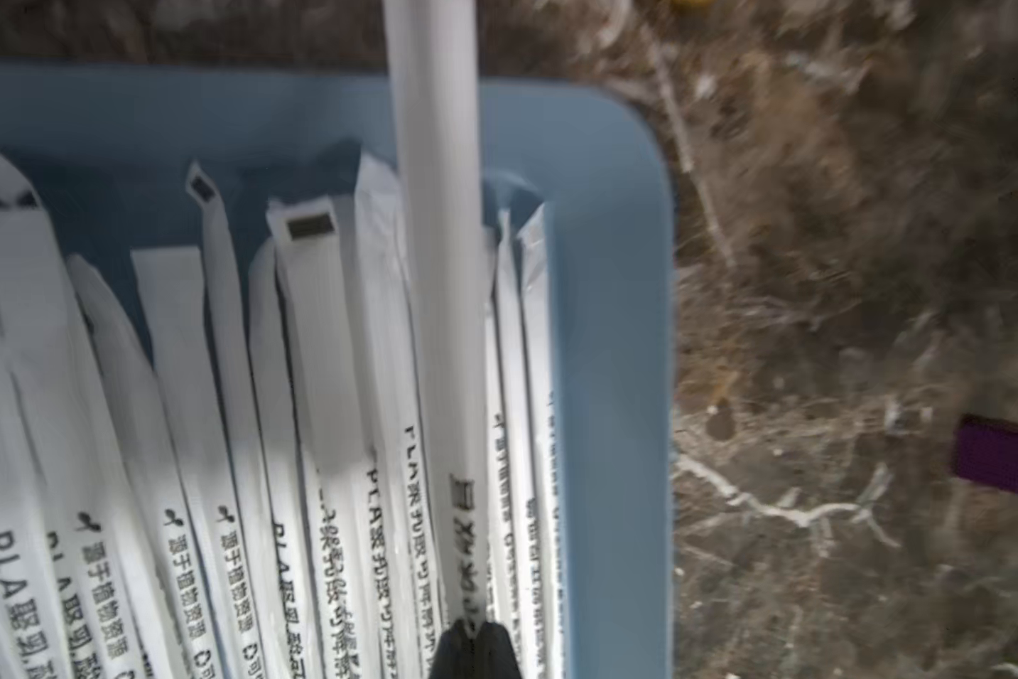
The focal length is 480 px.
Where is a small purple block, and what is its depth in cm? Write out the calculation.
Location: (1006, 464)
Edges: (1000, 490), (1014, 423)
Size in pixels = sqrt((1014 - 1000)^2 + (490 - 423)^2) = 68 px
Real size ≈ 3.3 cm
Depth = focal length * real size / size in pixels = 480 * 3.3 / 68 = 23.3 cm
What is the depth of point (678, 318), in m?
0.175
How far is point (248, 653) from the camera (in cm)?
12.5
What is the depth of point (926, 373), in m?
0.239
